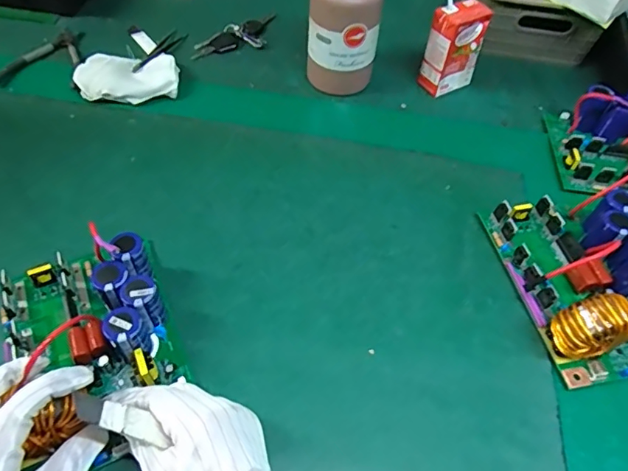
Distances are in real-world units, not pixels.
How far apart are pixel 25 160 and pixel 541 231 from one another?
1.897 feet

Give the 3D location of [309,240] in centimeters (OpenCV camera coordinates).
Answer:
(-0.5, 0.5, 51.5)

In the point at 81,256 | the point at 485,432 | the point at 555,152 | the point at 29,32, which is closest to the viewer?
the point at 485,432

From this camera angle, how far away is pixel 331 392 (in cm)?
42.3

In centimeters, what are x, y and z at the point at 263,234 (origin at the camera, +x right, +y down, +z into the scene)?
(-5.4, -0.1, 52.0)

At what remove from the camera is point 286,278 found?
48.9cm

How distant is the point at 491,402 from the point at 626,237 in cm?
20.9

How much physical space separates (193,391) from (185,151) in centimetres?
31.1

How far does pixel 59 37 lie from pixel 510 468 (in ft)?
2.440

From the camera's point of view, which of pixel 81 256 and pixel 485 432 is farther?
pixel 81 256

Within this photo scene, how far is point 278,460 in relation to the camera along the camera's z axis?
0.379 metres

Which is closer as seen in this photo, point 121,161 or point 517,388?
point 517,388

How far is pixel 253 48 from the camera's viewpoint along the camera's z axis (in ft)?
2.331

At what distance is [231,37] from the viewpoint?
0.714 m

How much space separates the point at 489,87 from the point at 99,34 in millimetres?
570

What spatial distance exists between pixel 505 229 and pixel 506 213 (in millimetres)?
19

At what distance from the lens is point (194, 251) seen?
50.6 centimetres

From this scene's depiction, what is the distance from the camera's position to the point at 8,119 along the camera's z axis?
1.902 ft

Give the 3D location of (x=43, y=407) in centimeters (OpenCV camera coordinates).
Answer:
(-18.1, 11.5, 33.1)

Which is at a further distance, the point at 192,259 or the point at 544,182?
the point at 544,182

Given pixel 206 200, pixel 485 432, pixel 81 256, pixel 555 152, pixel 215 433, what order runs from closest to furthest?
pixel 215 433, pixel 485 432, pixel 81 256, pixel 206 200, pixel 555 152

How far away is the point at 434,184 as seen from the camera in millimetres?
573

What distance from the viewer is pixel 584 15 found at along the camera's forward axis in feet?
2.106
